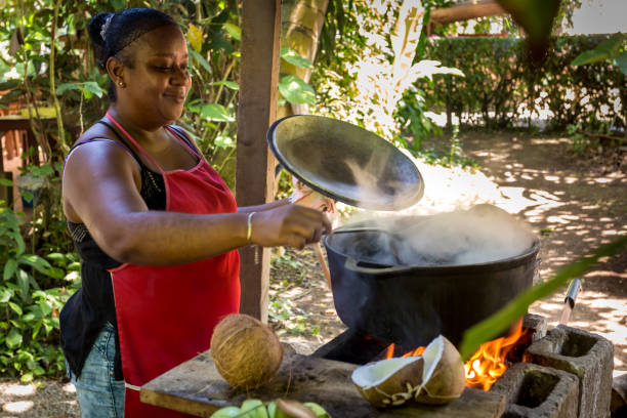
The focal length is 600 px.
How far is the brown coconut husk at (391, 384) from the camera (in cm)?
133.9
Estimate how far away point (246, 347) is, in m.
1.40
